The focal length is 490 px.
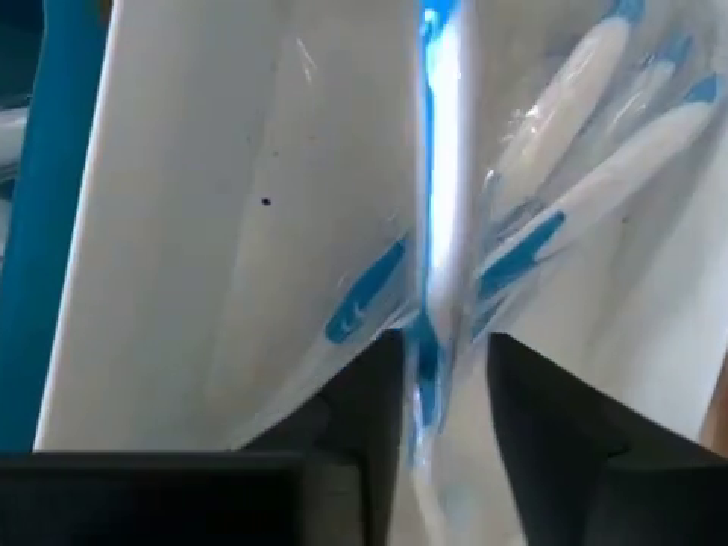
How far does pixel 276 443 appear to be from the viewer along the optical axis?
6.1 cm

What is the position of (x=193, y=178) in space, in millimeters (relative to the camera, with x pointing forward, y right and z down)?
(115, -38, -22)

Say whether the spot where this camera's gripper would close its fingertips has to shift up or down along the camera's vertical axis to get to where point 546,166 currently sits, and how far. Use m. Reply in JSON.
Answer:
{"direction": "up", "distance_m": 0.046}

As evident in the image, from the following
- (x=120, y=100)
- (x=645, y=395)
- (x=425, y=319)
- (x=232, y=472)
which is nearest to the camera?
(x=232, y=472)

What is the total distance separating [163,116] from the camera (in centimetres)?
9.5

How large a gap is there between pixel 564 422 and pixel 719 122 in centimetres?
10.0

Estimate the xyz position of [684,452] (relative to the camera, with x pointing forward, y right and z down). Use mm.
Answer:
(54, 38, 21)

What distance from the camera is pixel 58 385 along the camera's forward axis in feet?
0.290

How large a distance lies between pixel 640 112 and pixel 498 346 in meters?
0.070

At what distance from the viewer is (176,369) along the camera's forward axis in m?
0.130

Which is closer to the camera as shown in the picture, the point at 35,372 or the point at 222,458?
the point at 222,458

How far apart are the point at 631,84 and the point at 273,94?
0.098m

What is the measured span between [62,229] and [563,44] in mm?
123

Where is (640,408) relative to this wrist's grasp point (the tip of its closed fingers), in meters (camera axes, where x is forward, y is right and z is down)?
(0.017, 0.055, 0.017)

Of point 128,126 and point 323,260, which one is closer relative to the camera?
point 128,126

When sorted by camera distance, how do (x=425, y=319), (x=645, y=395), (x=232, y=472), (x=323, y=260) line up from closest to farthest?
(x=232, y=472)
(x=425, y=319)
(x=645, y=395)
(x=323, y=260)

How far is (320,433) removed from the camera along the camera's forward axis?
0.210ft

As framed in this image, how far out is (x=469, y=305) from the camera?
0.113 m

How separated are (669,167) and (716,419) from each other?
99 mm

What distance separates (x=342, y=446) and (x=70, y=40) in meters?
0.096

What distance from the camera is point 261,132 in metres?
0.150

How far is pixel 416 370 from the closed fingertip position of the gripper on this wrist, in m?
0.008

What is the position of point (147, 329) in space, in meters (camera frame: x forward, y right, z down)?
(0.113, -0.048, 0.013)

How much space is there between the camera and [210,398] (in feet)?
0.487

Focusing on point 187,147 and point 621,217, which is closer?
point 187,147

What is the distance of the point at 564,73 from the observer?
0.114m

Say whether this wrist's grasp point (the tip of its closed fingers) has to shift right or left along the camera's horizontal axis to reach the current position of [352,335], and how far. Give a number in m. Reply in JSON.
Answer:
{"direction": "left", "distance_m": 0.022}
